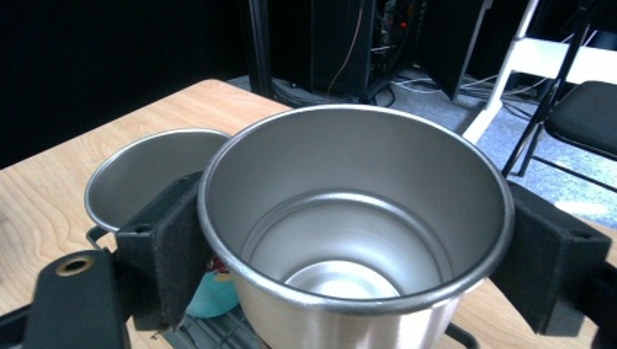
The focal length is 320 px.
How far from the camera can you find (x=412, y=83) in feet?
6.582

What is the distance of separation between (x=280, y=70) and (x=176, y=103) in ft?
3.987

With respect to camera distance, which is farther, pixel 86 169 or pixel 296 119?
pixel 86 169

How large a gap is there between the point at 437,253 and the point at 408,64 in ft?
7.157

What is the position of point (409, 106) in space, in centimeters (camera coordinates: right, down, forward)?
(58.2, -39.0, 179.3)

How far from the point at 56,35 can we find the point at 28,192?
0.890 m

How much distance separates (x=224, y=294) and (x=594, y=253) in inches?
7.58

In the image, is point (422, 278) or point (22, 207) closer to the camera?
point (422, 278)

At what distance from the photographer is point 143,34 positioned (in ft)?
3.993

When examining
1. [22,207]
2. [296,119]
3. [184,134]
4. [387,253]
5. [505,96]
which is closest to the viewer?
[296,119]

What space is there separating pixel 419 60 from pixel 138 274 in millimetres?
2201

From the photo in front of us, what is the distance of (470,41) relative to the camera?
1.416 meters

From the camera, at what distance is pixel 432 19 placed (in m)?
1.794

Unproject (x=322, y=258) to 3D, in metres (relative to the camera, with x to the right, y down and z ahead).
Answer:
(0.007, 0.036, 0.136)

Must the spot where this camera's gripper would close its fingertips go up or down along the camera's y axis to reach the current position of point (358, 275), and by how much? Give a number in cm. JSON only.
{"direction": "down", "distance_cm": 3.3}

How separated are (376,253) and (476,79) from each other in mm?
2122

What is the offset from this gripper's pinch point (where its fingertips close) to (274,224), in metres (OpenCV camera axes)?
(-0.022, 0.011, 0.009)

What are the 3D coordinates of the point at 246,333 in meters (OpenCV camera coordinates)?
(-0.045, 0.117, 0.232)

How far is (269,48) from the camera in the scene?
1.597 meters

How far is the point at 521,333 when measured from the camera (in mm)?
254

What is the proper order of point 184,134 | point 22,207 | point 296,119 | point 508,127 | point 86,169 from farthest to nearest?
point 508,127, point 86,169, point 22,207, point 184,134, point 296,119

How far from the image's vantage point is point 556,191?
1190 mm

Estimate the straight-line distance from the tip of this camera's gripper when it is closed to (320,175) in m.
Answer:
0.014

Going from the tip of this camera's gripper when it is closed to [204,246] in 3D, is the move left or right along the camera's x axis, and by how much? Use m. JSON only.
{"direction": "left", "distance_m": 0.037}

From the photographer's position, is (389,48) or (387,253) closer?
(387,253)

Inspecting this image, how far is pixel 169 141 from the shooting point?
0.663 ft

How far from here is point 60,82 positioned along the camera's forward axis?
1.058 m
